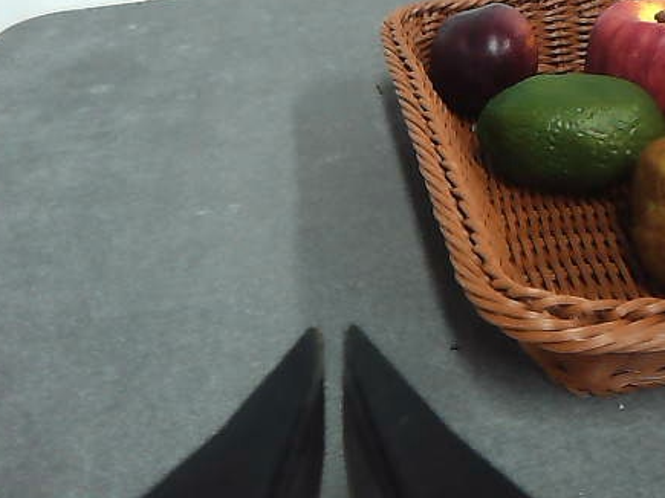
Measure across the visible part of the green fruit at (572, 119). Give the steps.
Actual size: about 5.6 cm
Opposite edges: (572, 74), (572, 191)
Size in pixels = 191 - 74 = 117 px
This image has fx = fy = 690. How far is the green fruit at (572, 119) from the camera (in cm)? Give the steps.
Depth = focal length * actual size / size in pixels = 690 * 5.6 / 117 = 33.0 cm
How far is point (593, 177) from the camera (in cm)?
31.8
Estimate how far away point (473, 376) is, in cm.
26.4
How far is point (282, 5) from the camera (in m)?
0.659
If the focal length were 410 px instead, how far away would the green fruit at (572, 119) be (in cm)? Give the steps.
Depth = focal length * actual size / size in pixels = 410 * 5.6 / 117 = 19.6 cm
